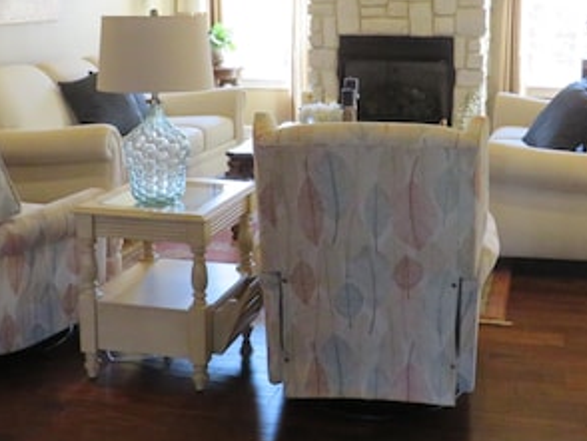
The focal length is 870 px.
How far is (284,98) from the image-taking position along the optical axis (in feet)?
25.5

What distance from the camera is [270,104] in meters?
7.84

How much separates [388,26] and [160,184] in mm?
4328

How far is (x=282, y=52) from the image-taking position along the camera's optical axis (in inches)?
307

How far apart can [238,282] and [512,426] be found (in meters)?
1.15

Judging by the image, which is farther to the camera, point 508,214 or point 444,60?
point 444,60

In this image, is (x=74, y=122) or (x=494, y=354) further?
(x=74, y=122)

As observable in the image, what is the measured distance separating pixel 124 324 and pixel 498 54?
16.2 ft

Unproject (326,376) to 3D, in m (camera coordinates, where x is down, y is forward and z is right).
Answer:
(0.49, 2.82, 0.11)

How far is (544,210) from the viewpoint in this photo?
4.12 metres

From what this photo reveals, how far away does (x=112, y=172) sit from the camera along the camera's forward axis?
4802mm

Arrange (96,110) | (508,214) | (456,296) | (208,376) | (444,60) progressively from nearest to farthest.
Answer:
(456,296) → (208,376) → (508,214) → (96,110) → (444,60)

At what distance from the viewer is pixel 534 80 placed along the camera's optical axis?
7.23 meters

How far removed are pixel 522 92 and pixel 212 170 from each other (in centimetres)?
285

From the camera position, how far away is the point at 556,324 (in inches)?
146

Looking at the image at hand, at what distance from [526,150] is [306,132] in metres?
1.93

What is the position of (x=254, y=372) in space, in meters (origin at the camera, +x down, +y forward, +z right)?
(0.56, 3.33, -0.14)

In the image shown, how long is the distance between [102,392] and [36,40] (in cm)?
353

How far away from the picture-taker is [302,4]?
7498 millimetres

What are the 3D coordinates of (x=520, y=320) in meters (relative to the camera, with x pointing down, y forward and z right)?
(0.43, 3.76, 0.98)

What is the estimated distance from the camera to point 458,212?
251cm

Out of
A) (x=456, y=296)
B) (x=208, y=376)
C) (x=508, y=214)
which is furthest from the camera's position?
(x=508, y=214)
